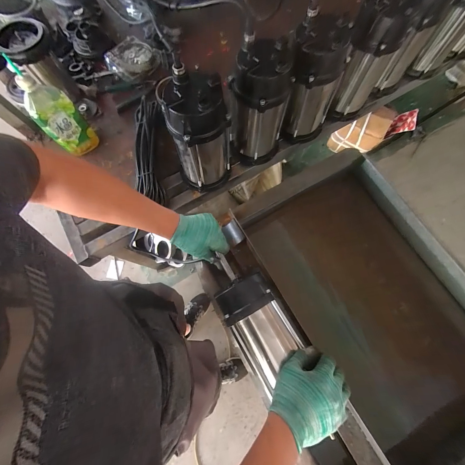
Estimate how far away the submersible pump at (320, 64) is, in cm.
55.9
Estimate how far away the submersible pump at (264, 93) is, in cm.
55.0
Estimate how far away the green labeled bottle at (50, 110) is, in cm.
58.5
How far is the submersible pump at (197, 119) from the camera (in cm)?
54.6
